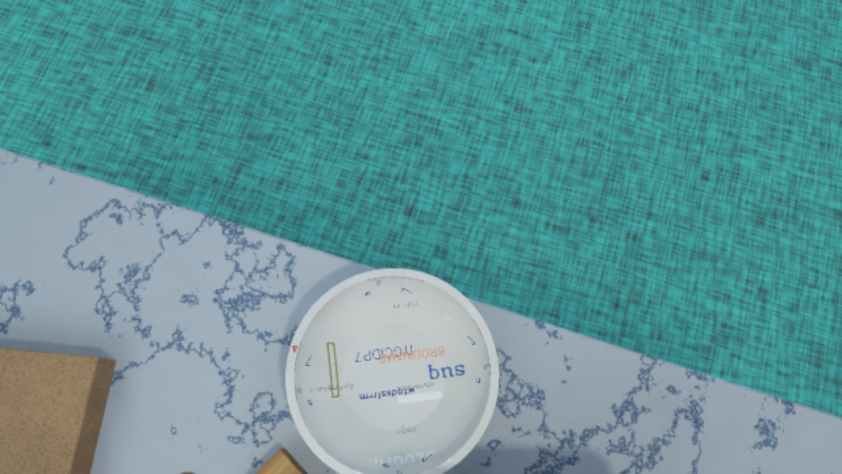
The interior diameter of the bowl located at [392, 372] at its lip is 120 millimetres.
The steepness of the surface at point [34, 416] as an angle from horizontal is 0°.
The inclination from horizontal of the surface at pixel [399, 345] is 0°.
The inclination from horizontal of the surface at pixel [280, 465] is 1°.
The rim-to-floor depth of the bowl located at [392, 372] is 32 millimetres.
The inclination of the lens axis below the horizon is 73°.
